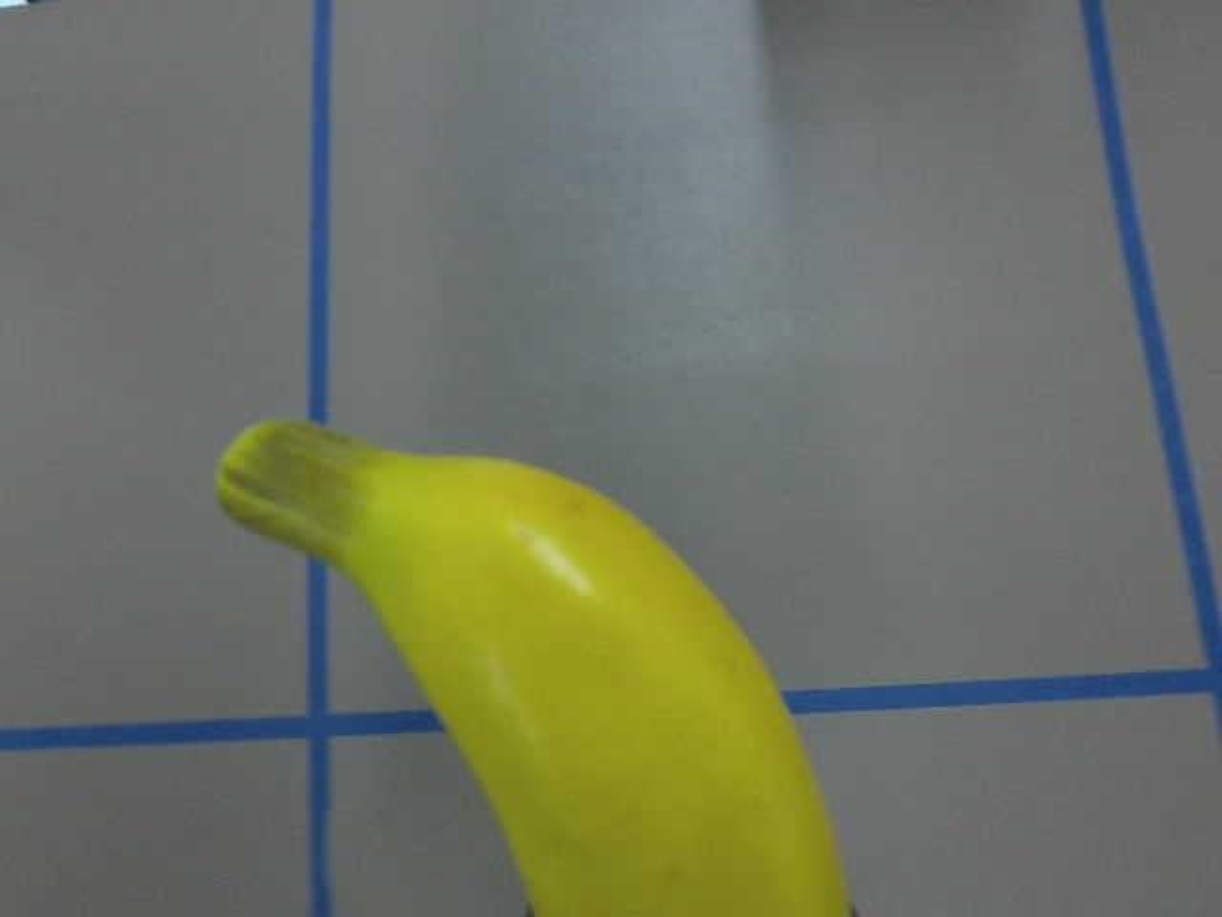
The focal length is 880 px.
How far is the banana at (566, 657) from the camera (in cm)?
13.4
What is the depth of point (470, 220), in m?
0.45
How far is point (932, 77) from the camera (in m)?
0.44
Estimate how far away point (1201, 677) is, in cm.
37.8
